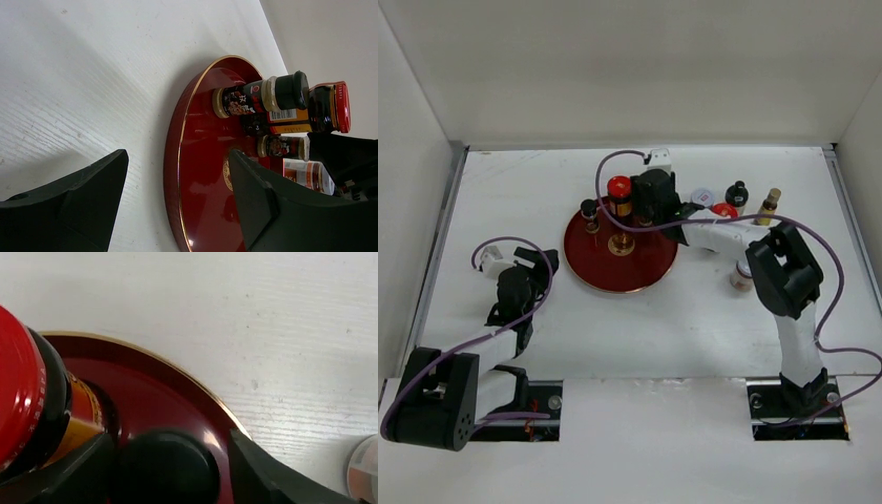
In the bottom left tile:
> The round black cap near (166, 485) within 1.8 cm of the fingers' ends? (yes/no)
no
